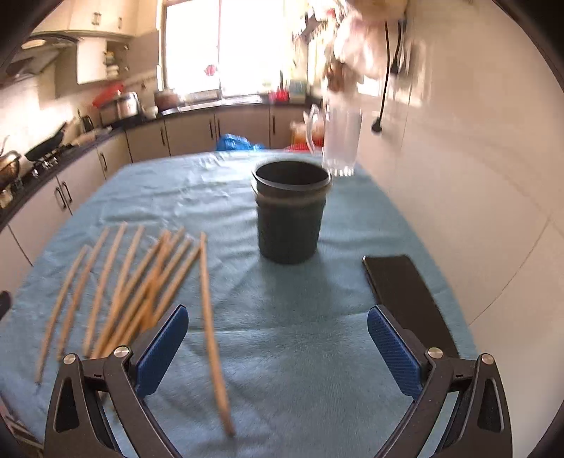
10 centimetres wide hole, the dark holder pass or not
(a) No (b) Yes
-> (b) Yes
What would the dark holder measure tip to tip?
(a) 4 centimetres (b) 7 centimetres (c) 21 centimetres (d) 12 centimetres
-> (d) 12 centimetres
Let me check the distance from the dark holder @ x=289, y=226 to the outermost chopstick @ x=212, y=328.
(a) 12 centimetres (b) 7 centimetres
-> (a) 12 centimetres
